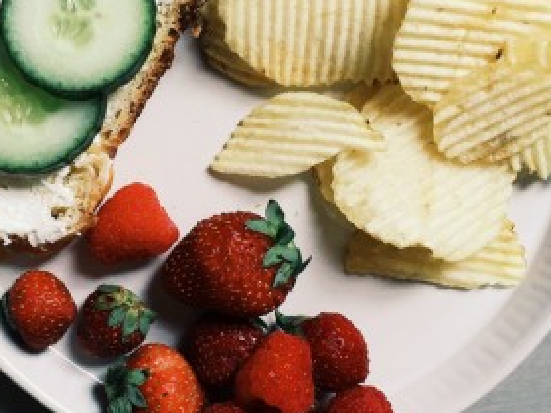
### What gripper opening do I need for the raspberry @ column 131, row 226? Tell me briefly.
It measures about 2.1 cm.

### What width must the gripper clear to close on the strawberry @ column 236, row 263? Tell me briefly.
It measures about 3.0 cm.

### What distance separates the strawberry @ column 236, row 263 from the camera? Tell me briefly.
About 43.5 cm.

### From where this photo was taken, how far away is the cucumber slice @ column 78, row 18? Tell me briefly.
Roughly 42.4 cm from the viewpoint.

